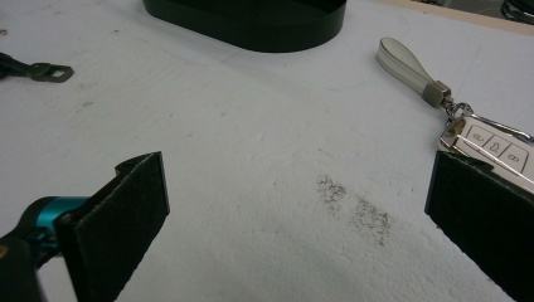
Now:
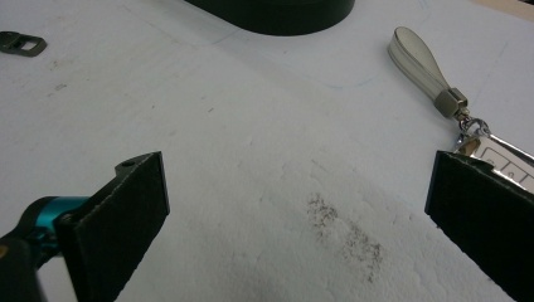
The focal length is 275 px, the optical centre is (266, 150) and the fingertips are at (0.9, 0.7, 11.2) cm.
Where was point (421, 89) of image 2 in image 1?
[409, 86]
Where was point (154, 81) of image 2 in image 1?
[170, 94]
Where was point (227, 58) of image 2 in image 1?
[234, 73]
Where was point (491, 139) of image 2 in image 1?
[475, 118]
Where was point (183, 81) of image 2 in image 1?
[196, 93]
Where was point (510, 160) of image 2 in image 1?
[494, 133]
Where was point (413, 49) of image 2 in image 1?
[398, 53]
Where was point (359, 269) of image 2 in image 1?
[370, 235]
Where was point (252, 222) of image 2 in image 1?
[268, 202]
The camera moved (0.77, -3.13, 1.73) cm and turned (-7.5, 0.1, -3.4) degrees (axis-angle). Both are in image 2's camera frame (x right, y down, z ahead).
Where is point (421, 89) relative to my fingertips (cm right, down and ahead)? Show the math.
In image 1: (409, 86)
Lens distortion: small
Without the rotation = (409, 86) rotated by (7.5, -0.1, 3.4) degrees = (419, 56)
Disparity in y = 56 - 89 = -33 px
Pixels from centre = 56 - 150 = -94 px
Depth = (focal length × move down - pixels from centre × move ahead) / disparity = (275 × (-3.13) - (-94) × 1.73) / (-33) = (-860.75 - (-162.62)) / (-33) = -698.13 / (-33) = 21.2 cm
Right of the camera ≈ 12.1 cm
Down from the camera ≈ -4.7 cm
Offset = (right, down, depth) - fingertips = (12.1, -4.7, 21.2) - (0.9, 0.7, 11.2) = (11.2, -5.4, 10.0) cm
Between the fingers? no
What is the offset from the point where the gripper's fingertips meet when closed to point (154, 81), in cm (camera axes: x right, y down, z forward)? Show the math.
In image 1: (170, 94)
Lens distortion: small
Without the rotation = (170, 94) rotated by (7.5, -0.1, 3.4) degrees = (171, 49)
Disparity in y = 49 - 81 = -32 px
Pixels from centre = 49 - 150 = -101 px
Depth = (focal length × move down - pixels from centre × move ahead) / disparity = (275 × (-3.13) - (-101) × 1.73) / (-32) = (-860.75 - (-174.73)) / (-32) = -686.02 / (-32) = 21.4 cm
Right of the camera = (x - centre x) × depth / focal length = (154 - 266) × 21.4 / 275 = -8.7 cm
Down from the camera = (y - centre y) × depth / focal length = (81 - 150) × 21.4 / 275 = -5.4 cm
Offset = (right, down, depth) - fingertips = (-8.7, -5.4, 21.4) - (0.9, 0.7, 11.2) = (-9.6, -6.1, 10.2) cm
Between the fingers? no
